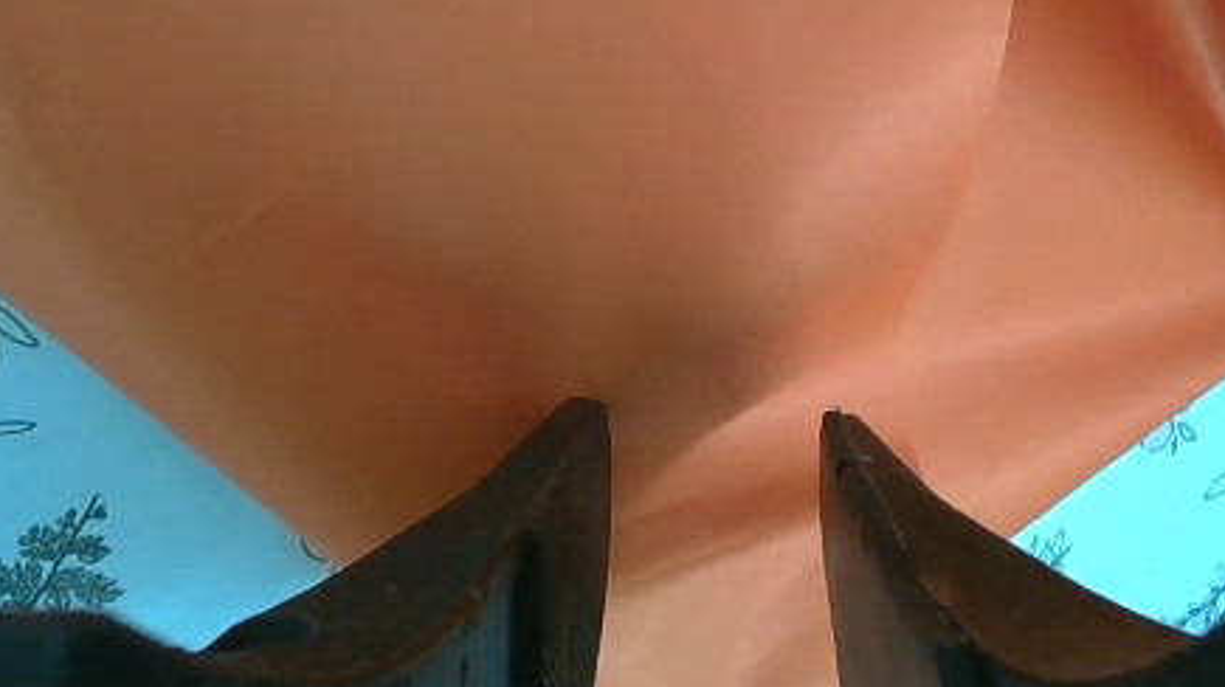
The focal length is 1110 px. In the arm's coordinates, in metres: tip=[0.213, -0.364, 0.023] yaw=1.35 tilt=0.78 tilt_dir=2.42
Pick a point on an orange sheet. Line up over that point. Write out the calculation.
Orange sheet: pixel (421, 26)
Where the gripper would land: (692, 415)
Gap right in the picture ~ -0.035 m
Gap up in the picture ~ 0.053 m
Picture right, in the arm's axes = (cos(yaw), sin(yaw)) = (cos(1.35), sin(1.35)) = (0.219, 0.976)
Picture up, in the arm's axes = (-sin(yaw), cos(yaw)) = (-0.976, 0.219)
Move = gap right * picture right + gap up * picture up = -0.035 * (0.219, 0.976) + 0.053 * (-0.976, 0.219) = (-0.059, -0.023) m
Goal = tip + move = (0.213, -0.364) + (-0.059, -0.023) = (0.154, -0.387) m
Distance to move = sqrt((-0.059)**2 + (-0.023)**2) = 0.063 m
Already lined up (within 0.02 m)? 0.063 >= 0.02, so no
